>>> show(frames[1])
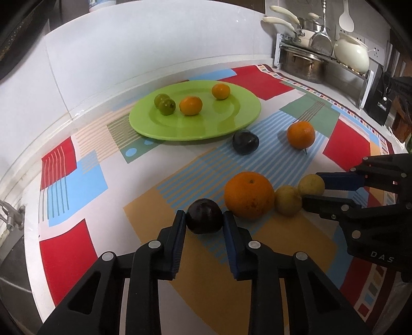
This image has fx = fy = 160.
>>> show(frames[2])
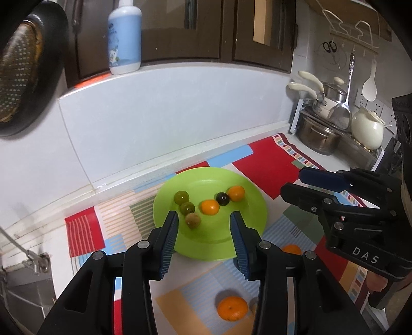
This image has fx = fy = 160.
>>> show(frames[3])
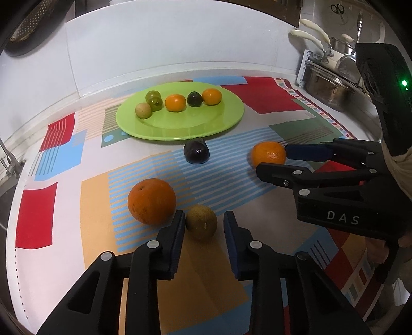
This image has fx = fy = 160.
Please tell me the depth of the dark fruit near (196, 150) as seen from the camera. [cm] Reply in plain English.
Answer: Its depth is about 16.7 centimetres.
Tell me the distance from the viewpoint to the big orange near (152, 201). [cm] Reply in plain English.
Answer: It's roughly 11.3 centimetres from the lens.
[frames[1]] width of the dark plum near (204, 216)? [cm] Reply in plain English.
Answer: Something like 2.7 centimetres.
